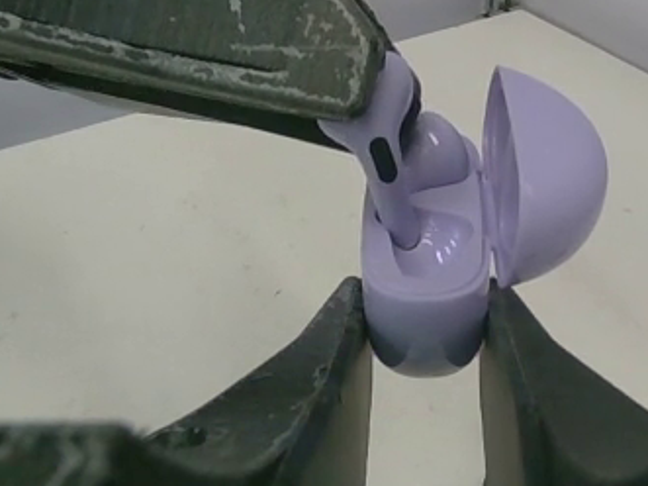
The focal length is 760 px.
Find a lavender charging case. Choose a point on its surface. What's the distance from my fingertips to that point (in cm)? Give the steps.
Where the fingertips would meet: pixel (428, 295), depth ≈ 14.9 cm
Lavender charging case: pixel (525, 204), depth ≈ 10.7 cm
Ahead = object depth - fingertip depth = 10.7 - 14.9 = -4.2 cm
Right of the fingertips ≈ 1.4 cm
Down from the fingertips ≈ -1.8 cm
Straight-line distance = √(ahead² + right² + down²) = √((-4.2)² + 1.4² + (-1.8)²) = 4.8 cm
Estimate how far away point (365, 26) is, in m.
0.106
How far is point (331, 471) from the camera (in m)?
0.084
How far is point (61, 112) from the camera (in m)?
0.734
